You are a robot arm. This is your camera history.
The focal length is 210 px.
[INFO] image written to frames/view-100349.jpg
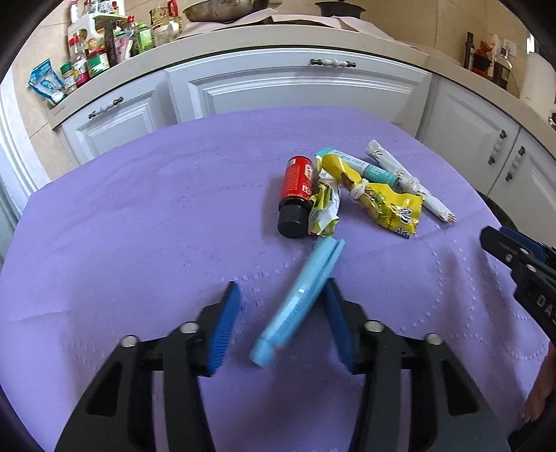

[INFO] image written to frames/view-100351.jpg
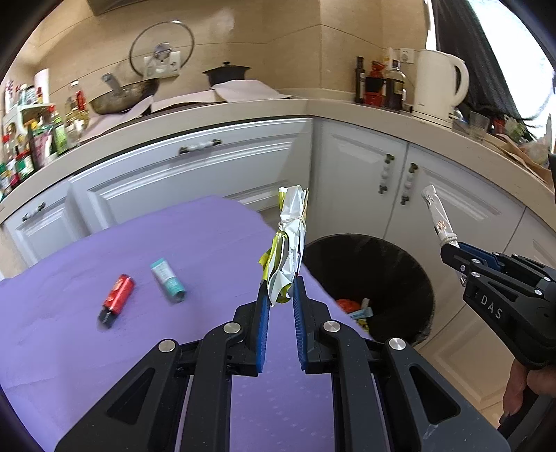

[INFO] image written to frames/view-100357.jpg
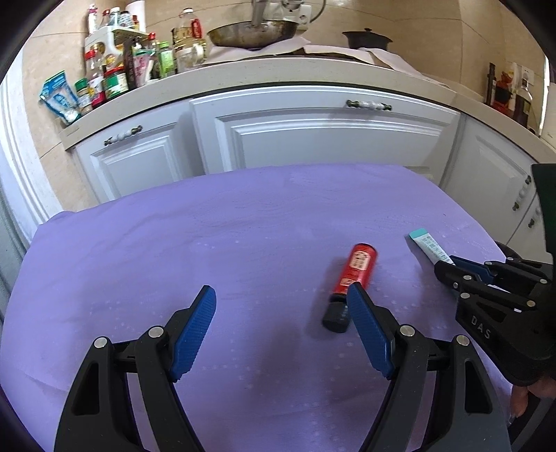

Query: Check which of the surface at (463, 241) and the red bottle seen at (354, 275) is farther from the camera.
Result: surface at (463, 241)
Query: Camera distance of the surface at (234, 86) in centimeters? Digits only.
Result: 37
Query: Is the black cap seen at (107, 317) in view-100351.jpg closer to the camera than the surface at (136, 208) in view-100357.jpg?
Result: Yes.
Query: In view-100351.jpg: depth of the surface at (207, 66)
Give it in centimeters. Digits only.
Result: 81
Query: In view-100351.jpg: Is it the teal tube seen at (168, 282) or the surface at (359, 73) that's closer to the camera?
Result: teal tube seen at (168, 282)
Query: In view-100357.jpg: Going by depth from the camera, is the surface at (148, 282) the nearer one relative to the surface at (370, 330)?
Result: No.
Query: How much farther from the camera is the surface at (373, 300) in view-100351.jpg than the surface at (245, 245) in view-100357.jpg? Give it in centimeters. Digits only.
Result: 25
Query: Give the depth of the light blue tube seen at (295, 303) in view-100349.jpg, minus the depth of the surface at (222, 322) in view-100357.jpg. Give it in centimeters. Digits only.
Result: -4
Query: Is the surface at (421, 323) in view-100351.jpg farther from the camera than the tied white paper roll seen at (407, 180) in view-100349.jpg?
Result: Yes.
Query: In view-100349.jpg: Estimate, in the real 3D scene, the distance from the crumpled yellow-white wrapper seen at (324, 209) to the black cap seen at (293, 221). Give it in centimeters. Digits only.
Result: 2
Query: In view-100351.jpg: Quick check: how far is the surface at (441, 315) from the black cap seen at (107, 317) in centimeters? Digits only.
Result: 76
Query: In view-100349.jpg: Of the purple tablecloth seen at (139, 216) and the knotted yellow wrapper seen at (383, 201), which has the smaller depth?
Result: knotted yellow wrapper
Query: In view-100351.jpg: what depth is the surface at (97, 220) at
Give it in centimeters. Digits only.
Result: 43
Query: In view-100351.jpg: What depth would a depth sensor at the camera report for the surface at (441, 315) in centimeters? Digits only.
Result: 47
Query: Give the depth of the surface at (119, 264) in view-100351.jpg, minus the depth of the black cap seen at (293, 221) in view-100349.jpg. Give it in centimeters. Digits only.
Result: 12
